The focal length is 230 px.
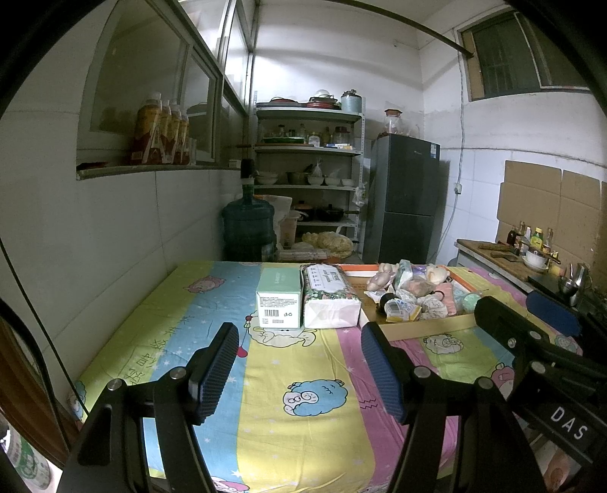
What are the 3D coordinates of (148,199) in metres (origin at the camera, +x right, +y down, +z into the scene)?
(-0.346, -0.149, 0.429)

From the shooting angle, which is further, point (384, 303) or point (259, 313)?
point (384, 303)

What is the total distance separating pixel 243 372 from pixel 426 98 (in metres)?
3.13

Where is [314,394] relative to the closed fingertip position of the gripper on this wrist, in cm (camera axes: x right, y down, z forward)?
(1.5, 11.5, 10.9)

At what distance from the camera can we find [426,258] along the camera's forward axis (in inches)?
88.04

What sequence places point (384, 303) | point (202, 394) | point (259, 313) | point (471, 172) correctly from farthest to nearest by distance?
point (471, 172), point (384, 303), point (259, 313), point (202, 394)

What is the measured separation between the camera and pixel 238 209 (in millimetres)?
1071

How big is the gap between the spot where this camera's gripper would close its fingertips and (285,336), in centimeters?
21.9

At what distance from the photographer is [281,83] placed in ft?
6.26

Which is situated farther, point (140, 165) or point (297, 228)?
point (297, 228)

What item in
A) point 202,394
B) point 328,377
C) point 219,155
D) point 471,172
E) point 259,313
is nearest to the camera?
point 202,394

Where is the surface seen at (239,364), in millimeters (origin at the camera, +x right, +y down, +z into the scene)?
(-81, 130, 278)

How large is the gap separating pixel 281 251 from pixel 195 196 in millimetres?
563

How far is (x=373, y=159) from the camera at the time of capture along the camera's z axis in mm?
2133

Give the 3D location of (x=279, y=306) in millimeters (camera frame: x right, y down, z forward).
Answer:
(-32, 61, 338)

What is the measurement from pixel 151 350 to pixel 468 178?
2382mm

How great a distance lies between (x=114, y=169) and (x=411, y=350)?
1.918 feet

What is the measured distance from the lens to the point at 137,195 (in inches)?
15.06

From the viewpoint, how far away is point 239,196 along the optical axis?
1447 mm

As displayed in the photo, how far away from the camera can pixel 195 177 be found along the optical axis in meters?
0.72

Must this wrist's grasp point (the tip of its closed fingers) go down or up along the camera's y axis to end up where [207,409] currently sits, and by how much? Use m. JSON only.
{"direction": "down", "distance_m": 0.018}

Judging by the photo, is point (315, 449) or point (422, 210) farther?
point (422, 210)

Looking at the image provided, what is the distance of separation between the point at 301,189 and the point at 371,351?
2.29m

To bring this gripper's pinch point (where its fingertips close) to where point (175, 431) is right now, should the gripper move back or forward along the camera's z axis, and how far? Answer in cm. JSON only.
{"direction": "back", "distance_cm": 8.3}

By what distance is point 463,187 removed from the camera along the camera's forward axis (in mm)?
1705

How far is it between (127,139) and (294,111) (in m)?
1.83

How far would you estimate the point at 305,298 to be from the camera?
13.67 inches
